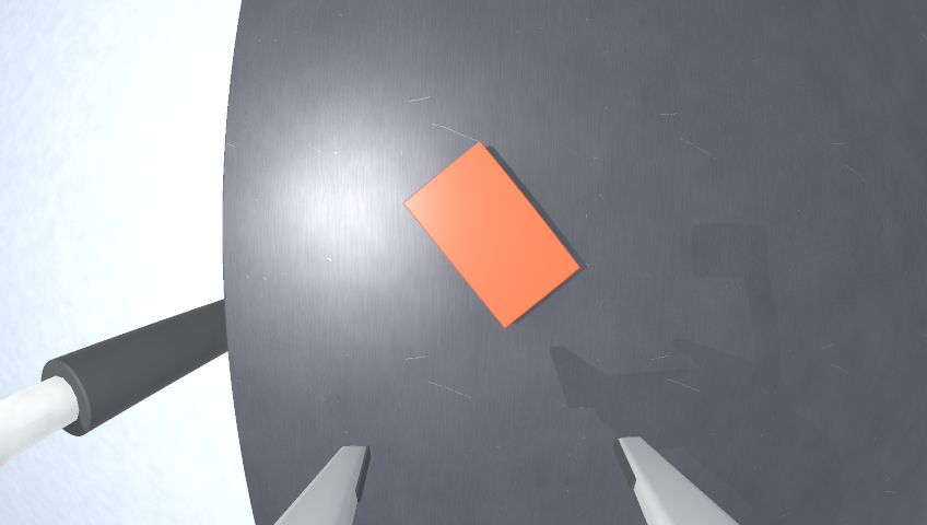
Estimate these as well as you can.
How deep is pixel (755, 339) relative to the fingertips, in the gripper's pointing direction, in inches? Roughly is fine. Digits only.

8

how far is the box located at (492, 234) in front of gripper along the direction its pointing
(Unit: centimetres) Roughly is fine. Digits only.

21

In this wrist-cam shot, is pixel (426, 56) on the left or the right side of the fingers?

left

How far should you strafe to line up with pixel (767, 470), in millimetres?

308 right

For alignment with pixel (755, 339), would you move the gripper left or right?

right

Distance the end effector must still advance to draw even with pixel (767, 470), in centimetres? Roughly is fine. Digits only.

18

